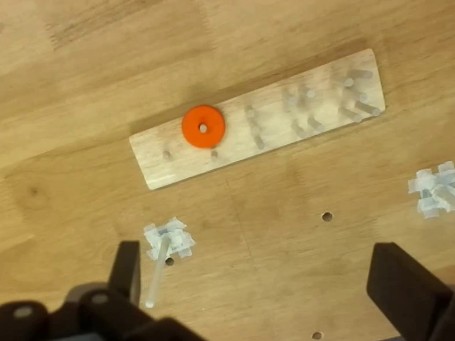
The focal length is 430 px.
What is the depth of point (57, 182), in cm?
41.9
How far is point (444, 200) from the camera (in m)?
0.388
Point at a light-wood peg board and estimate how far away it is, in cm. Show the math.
Pixel: (278, 121)
Endpoints: (139, 167), (379, 79)
Size in pixels = √((379 - 139)² + (167 - 79)²) = 256 px
Real size ≈ 21.7 cm
Distance from the camera = focal length · real size / size in pixels = 430 · 21.7 / 256 = 36.4 cm
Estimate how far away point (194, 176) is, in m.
0.404
